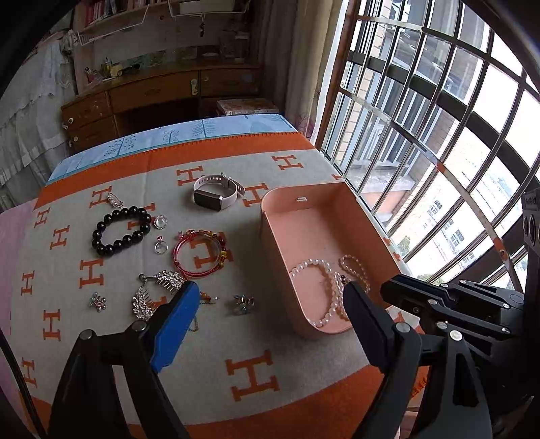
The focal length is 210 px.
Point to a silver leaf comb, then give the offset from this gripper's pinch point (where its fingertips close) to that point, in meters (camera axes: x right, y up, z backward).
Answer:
[170, 278], offset (-0.112, -0.021, -0.082)

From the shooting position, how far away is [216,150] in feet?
1.23

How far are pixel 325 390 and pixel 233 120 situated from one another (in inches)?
22.25

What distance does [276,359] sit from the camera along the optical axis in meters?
0.18

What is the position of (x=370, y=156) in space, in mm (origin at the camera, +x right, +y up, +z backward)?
(436, 314, -781)

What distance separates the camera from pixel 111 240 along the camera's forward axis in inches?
9.01

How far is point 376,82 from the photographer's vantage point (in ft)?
1.90

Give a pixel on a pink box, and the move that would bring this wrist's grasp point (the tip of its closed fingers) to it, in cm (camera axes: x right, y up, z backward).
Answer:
[270,232], offset (0.2, 3.1, -8.8)

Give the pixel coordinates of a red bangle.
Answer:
[199, 252]

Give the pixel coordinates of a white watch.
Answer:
(217, 190)

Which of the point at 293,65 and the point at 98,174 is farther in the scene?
the point at 293,65

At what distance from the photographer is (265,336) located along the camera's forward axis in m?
0.19

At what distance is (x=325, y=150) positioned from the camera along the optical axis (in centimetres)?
102.1

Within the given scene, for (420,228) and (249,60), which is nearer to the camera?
(420,228)

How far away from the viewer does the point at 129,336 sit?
0.206 feet

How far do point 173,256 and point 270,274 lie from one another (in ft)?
0.38

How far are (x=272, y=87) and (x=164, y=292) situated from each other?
3.580 feet

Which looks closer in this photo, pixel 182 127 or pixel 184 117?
pixel 182 127

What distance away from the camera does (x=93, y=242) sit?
20.9cm

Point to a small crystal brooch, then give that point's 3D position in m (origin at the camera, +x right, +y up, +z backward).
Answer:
(243, 302), at (-0.027, -0.077, -0.208)

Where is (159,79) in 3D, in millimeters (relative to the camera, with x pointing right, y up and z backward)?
(-545, 747, -729)

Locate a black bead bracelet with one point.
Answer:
(120, 231)

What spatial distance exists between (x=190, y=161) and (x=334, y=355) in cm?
37.2
